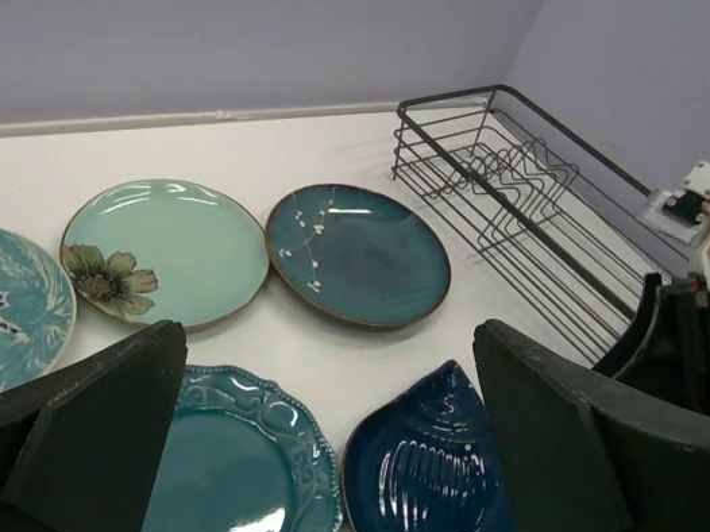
If you stood where the camera is, facing the same way, which way, left or right, would you turn your head to look straight at the pale mint plate at x=158, y=249?
(A) left
(B) right

A

The pale mint plate at x=158, y=249 never gets reached by a sideways scan starting at the image centre if the scan goes which way, right or left?
(A) right
(B) left

A

